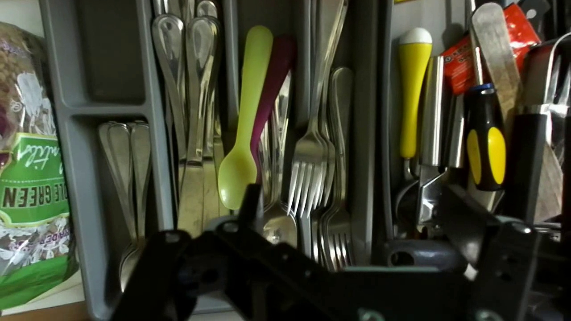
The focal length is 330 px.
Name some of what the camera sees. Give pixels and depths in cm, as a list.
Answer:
- black-and-yellow handle [486, 133]: 28.3 cm
- grey tray [83, 209]: 27.1 cm
- green-labelled bag [35, 178]: 22.6 cm
- maroon utensil [273, 85]: 28.3 cm
- yellow-green spoon [250, 102]: 27.9 cm

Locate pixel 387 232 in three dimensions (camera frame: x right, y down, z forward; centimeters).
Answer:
(9.1, 6.5, 29.9)

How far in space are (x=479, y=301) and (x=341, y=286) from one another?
0.031 metres

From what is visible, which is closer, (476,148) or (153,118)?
(153,118)

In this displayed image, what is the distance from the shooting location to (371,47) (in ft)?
0.893

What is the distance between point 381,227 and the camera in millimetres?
306

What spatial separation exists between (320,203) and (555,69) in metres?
0.226

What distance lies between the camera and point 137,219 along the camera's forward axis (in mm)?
293

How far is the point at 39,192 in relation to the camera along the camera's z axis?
23.0 cm

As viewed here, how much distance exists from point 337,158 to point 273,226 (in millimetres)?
87

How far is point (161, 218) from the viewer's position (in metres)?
0.273

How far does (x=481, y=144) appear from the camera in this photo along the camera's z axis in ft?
0.937

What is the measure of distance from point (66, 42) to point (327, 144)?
0.749 feet

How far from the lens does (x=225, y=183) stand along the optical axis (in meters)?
0.285

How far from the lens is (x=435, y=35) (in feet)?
1.004

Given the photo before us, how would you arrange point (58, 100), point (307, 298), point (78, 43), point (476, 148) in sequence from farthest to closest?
point (476, 148) → point (78, 43) → point (58, 100) → point (307, 298)

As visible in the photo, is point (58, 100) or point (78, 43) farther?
point (78, 43)

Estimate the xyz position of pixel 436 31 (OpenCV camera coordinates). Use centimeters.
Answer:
(13.8, -12.2, 30.5)
